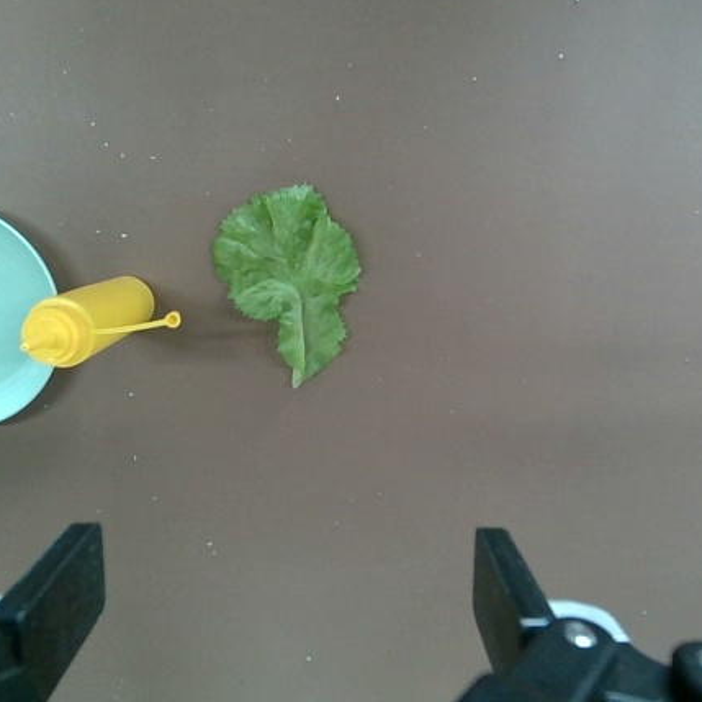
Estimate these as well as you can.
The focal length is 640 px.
> To shift a digital zoom from framing the leaf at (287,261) to framing the yellow squeeze bottle at (76,324), which horizontal direction must the view pan in the image, left or right?
left
> If someone pokes the right side of the yellow squeeze bottle at (76,324) from the camera's perspective, does it slide farther or closer with respect to the leaf?
farther
